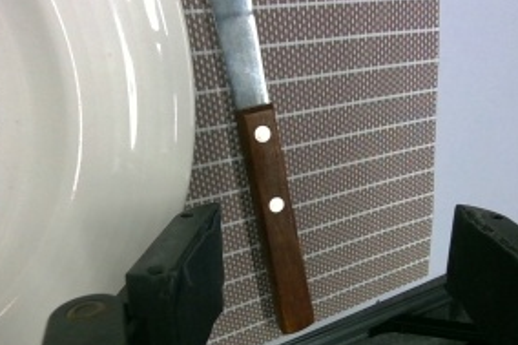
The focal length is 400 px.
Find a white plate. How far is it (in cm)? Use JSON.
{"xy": [57, 108], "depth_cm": 9.9}
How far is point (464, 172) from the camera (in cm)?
20.7
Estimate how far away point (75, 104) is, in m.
0.098
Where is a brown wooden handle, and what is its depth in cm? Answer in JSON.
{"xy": [258, 130], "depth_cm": 13.9}
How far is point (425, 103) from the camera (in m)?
0.181
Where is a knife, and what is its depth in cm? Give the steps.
Location: (274, 247)
Opposite edges: (246, 162), (281, 154)
Size in the image = sqrt((281 - 246)**2 + (162 - 154)**2) = 36 px
Real size ~ 1.3 cm
Distance = focal length * real size / size in the image = 400 * 1.3 / 36 = 14.4 cm
